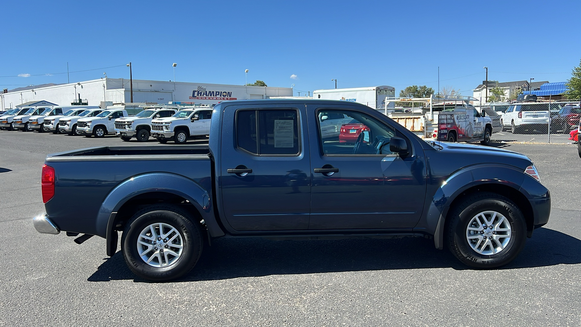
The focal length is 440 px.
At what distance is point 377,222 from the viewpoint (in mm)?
4586

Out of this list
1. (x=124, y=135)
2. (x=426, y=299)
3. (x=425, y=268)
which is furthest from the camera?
(x=124, y=135)

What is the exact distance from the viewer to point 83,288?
429 centimetres

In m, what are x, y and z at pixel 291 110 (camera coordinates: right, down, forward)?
(0.01, -0.56, 4.66)

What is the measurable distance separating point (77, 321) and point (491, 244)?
13.1 ft

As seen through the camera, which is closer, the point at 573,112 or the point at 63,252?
the point at 63,252

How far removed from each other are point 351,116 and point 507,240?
208 cm

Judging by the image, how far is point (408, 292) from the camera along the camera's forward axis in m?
4.09

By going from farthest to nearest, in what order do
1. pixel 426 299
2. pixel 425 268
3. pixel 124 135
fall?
pixel 124 135 > pixel 425 268 > pixel 426 299

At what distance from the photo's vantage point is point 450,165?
4.57 meters

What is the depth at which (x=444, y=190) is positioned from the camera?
452cm

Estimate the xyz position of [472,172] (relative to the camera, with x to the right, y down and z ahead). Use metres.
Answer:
(1.89, 0.09, 4.55)

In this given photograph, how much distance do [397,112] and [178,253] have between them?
1895 centimetres

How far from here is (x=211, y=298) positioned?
404cm

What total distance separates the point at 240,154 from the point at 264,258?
139 cm

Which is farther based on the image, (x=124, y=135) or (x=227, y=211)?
(x=124, y=135)

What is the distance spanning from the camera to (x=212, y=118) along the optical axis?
182 inches

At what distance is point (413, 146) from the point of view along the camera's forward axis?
181 inches

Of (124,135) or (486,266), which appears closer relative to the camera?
(486,266)

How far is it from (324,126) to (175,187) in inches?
65.0

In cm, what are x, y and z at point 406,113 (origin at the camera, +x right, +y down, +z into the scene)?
(492, -214, 1869)

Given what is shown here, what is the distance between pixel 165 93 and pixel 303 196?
54.7 meters

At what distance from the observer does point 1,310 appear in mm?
3820
